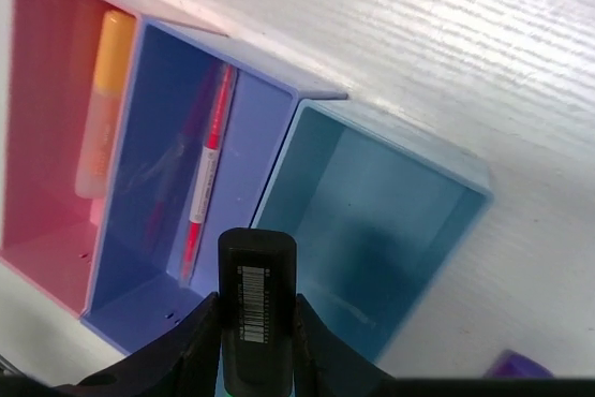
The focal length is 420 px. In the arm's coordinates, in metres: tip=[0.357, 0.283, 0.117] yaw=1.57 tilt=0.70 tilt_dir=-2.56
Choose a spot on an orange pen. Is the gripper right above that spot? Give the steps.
Orange pen: pixel (104, 99)
Where the gripper would land: (258, 302)
Gap right in the picture ≈ -0.141 m
Gap up in the picture ≈ 0.072 m
Picture right, in the arm's axes = (cos(yaw), sin(yaw)) = (cos(1.57), sin(1.57)) = (0.001, 1.000)
Picture up, in the arm's axes = (-sin(yaw), cos(yaw)) = (-1.000, 0.001)
Move = gap right × picture right + gap up × picture up = -0.141 × (0.001, 1.000) + 0.072 × (-1.000, 0.001) = (-0.072, -0.141) m
Target = tip + move = (0.357, 0.283) + (-0.072, -0.141) = (0.285, 0.142) m
Length of the move = √((-0.072)² + (-0.141)²) = 0.158 m
Lined up (within 0.02 m)? 0.158 ≥ 0.02, so no
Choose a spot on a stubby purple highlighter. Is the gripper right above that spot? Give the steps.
Stubby purple highlighter: pixel (517, 365)
Where the gripper would land: (258, 302)
Gap right in the picture ≈ 0.097 m
Gap up in the picture ≈ -0.055 m
Picture right, in the arm's axes = (cos(yaw), sin(yaw)) = (cos(1.57), sin(1.57)) = (0.001, 1.000)
Picture up, in the arm's axes = (-sin(yaw), cos(yaw)) = (-1.000, 0.001)
Move = gap right × picture right + gap up × picture up = 0.097 × (0.001, 1.000) + (-0.055) × (-1.000, 0.001) = (0.055, 0.097) m
Target = tip + move = (0.357, 0.283) + (0.055, 0.097) = (0.412, 0.380) m
Length of the move = √(0.055² + 0.097²) = 0.112 m
Lined up (within 0.02 m)? 0.112 ≥ 0.02, so no
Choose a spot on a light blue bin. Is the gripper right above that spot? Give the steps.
Light blue bin: pixel (383, 237)
Where the gripper would land: (258, 302)
Gap right in the picture ≈ 0.024 m
Gap up in the picture ≈ 0.001 m
Picture right, in the arm's axes = (cos(yaw), sin(yaw)) = (cos(1.57), sin(1.57)) = (0.001, 1.000)
Picture up, in the arm's axes = (-sin(yaw), cos(yaw)) = (-1.000, 0.001)
Move = gap right × picture right + gap up × picture up = 0.024 × (0.001, 1.000) + 0.001 × (-1.000, 0.001) = (-0.001, 0.024) m
Target = tip + move = (0.357, 0.283) + (-0.001, 0.024) = (0.356, 0.307) m
Length of the move = √((-0.001)² + 0.024²) = 0.024 m
Lined up (within 0.02 m)? 0.024 ≥ 0.02, so no
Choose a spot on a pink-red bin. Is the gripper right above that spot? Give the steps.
Pink-red bin: pixel (45, 152)
Where the gripper would land: (258, 302)
Gap right in the picture ≈ -0.169 m
Gap up in the picture ≈ 0.041 m
Picture right, in the arm's axes = (cos(yaw), sin(yaw)) = (cos(1.57), sin(1.57)) = (0.001, 1.000)
Picture up, in the arm's axes = (-sin(yaw), cos(yaw)) = (-1.000, 0.001)
Move = gap right × picture right + gap up × picture up = -0.169 × (0.001, 1.000) + 0.041 × (-1.000, 0.001) = (-0.041, -0.169) m
Target = tip + move = (0.357, 0.283) + (-0.041, -0.169) = (0.316, 0.114) m
Length of the move = √((-0.041)² + (-0.169)²) = 0.174 m
Lined up (within 0.02 m)? 0.174 ≥ 0.02, so no
